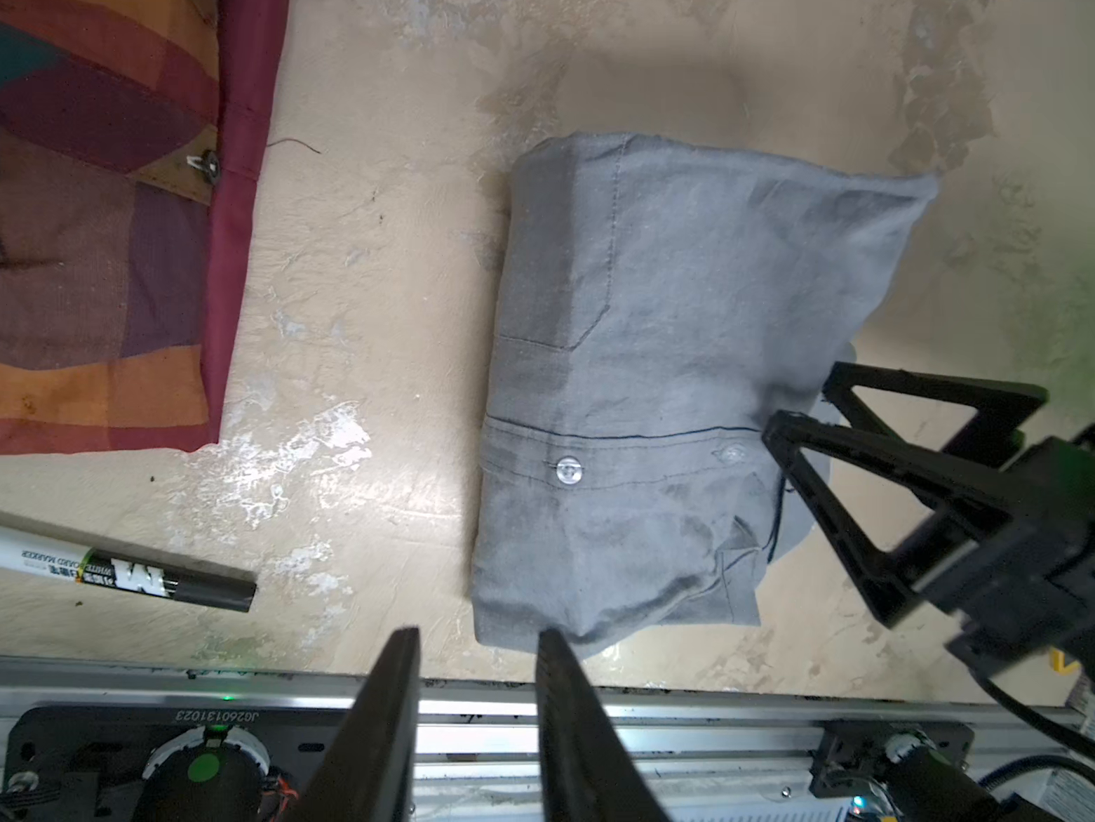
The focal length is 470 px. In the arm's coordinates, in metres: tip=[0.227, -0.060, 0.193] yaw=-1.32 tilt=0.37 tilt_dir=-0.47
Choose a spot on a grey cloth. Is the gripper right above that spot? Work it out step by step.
Grey cloth: pixel (697, 270)
Where the gripper would land: (391, 418)
Error right in the image: about 0.122 m
Error up in the image: about 0.076 m
Image right, in the arm's axes = (cos(yaw), sin(yaw)) = (cos(-1.32), sin(-1.32)) = (0.248, -0.969)
Image up, in the arm's axes = (-sin(yaw), cos(yaw)) = (0.969, 0.248)
Move = error right * image right + error up * image up = 0.122 * (0.248, -0.969) + 0.076 * (0.969, 0.248) = (0.104, -0.099) m
Goal = tip + move = (0.227, -0.060) + (0.104, -0.099) = (0.331, -0.159) m
Distance to move = sqrt(0.104^2 + (-0.099)^2) = 0.144 m
Lined up (within 0.02 m)? 0.144 >= 0.02, so no
